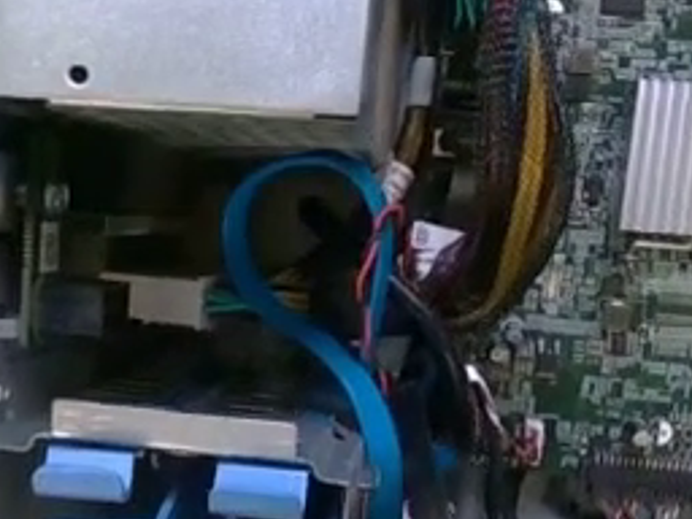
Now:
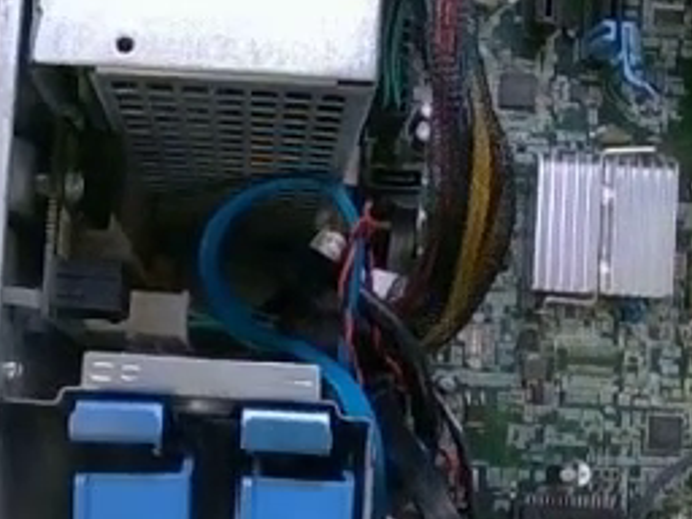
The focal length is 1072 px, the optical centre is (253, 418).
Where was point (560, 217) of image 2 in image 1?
[660, 148]
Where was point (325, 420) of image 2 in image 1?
[302, 480]
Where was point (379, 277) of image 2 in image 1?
[430, 234]
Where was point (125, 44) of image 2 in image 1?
[79, 74]
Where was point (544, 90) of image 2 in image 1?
out of view
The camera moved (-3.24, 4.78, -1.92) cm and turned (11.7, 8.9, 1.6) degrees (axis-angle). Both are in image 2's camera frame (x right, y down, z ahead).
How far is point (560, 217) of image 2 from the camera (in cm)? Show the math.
Same point in image 1: (660, 148)
Lens distortion: small
Without the rotation = (660, 148) rotated by (-11.7, -8.9, -1.6) degrees = (465, 371)
Disparity in y = 371 - 217 = 154 px
Pixels from centre = 371 - 418 = -47 px
Depth = (focal length · move down - pixels from centre · move ahead) / disparity = (1072 · 4.78 - (-47) · (-1.92)) / 154 = (5124.16 - 90.24) / 154 = 5033.92 / 154 = 32.7 cm
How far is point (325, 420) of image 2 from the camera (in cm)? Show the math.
Same point in image 1: (302, 480)
Lens distortion: small
Without the rotation = (302, 480) rotated by (-11.7, -8.9, -1.6) degrees = (138, 708)
Disparity in y = 708 - 420 = 288 px
Pixels from centre = 708 - 418 = 290 px
Depth = (focal length · move down - pixels from centre · move ahead) / disparity = (1072 · 4.78 - 290 · (-1.92)) / 288 = (5124.16 - (-556.8)) / 288 = 5680.96 / 288 = 19.7 cm
